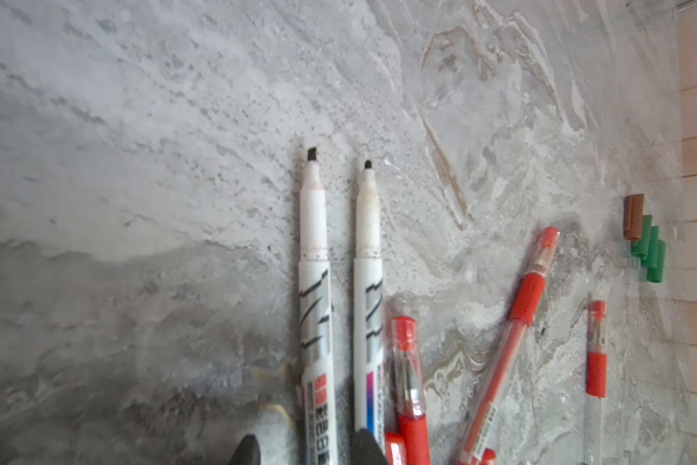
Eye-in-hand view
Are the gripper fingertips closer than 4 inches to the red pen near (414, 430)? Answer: Yes.
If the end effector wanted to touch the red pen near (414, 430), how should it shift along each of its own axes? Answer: Right by 1.6 inches, down by 1.1 inches, forward by 1.0 inches.
